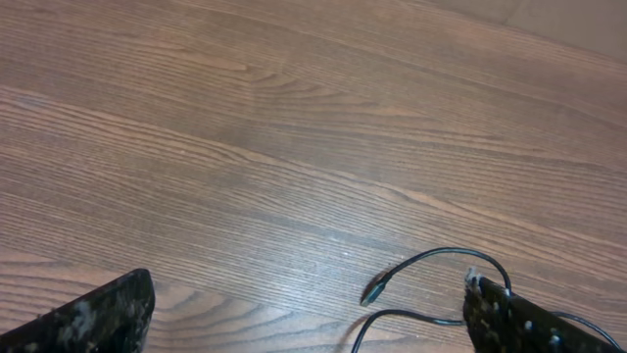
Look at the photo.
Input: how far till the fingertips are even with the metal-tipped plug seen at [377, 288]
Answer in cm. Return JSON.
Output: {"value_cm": 17.8}
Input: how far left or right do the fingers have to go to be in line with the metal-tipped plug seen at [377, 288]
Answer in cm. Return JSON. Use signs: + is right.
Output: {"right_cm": 6.7}
